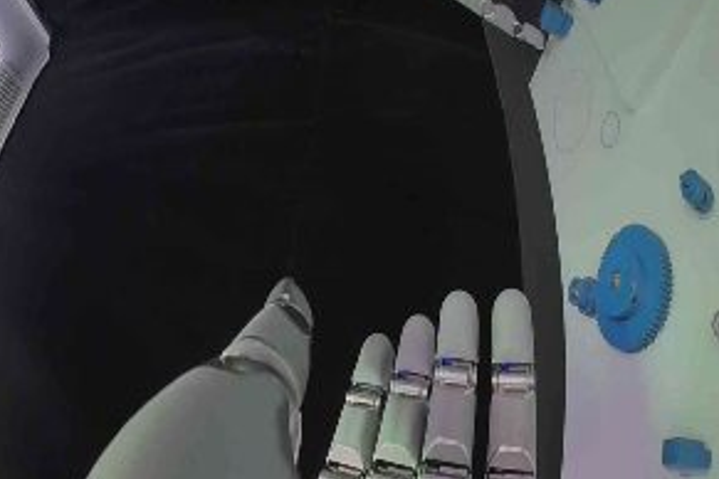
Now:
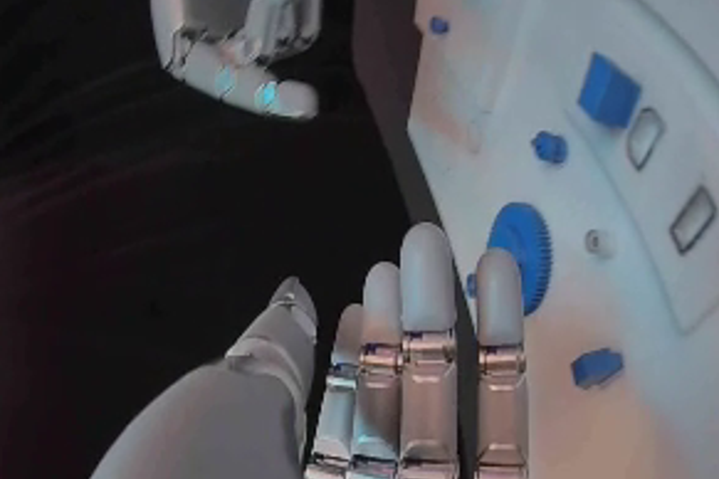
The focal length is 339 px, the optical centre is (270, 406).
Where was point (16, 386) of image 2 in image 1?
[69, 252]
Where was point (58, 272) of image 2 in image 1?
[123, 143]
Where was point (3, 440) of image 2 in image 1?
[51, 305]
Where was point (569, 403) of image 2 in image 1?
[650, 477]
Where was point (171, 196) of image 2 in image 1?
[253, 84]
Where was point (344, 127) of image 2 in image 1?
[454, 57]
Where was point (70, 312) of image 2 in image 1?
[132, 185]
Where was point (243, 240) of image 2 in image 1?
[324, 147]
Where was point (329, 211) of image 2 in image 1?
[420, 140]
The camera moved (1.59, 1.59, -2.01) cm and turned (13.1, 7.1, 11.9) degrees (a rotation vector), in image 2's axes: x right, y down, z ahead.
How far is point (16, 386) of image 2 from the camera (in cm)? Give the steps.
In image 1: (69, 252)
Lens distortion: too large to triangulate
Depth by eye ≈ 76.8 cm
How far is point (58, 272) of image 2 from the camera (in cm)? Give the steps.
In image 1: (123, 143)
Lens distortion: too large to triangulate
Depth by eye ≈ 88.0 cm
